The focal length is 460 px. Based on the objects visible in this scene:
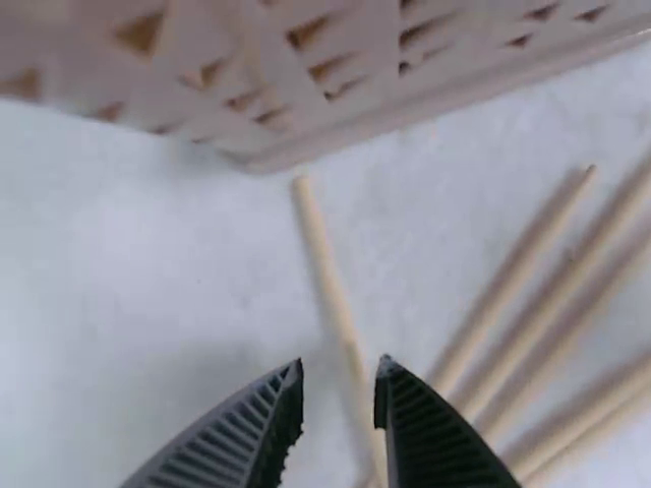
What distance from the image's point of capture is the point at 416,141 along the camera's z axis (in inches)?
4.89

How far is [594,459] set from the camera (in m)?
0.150

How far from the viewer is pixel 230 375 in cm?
15.3

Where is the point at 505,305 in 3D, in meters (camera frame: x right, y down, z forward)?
(0.053, 0.018, 0.137)

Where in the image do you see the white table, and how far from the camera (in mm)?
(132, 264), 143 mm

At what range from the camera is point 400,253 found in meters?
0.135

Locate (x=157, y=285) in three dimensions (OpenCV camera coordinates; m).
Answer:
(-0.053, 0.013, 0.145)

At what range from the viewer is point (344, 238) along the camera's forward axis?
135mm

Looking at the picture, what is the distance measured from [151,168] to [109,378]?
7.6 centimetres

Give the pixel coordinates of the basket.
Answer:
(426, 90)

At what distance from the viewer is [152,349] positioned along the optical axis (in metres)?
0.152

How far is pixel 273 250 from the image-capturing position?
13.8 centimetres

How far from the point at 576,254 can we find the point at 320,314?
0.076 metres

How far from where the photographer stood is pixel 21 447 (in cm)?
17.0

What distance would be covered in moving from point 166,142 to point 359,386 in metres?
0.096

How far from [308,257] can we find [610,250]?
8.5 centimetres
